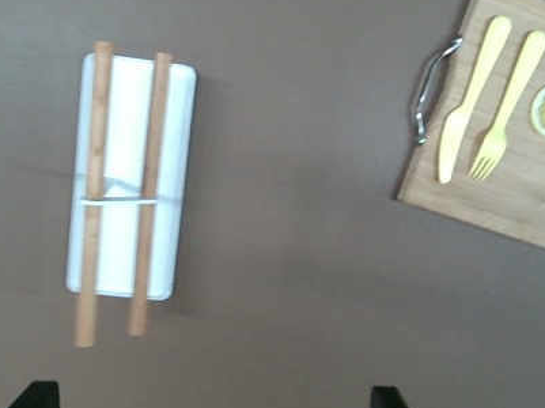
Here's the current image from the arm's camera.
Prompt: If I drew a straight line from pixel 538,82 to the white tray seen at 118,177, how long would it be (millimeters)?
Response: Roughly 439 millimeters

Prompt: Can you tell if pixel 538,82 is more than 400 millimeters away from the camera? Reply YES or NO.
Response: YES

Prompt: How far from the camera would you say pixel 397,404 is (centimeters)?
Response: Roughly 14 centimeters

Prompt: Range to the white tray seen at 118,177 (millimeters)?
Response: Roughly 483 millimeters

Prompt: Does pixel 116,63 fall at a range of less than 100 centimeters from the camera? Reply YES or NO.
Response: YES

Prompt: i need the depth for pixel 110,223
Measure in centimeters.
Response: Roughly 49 centimeters

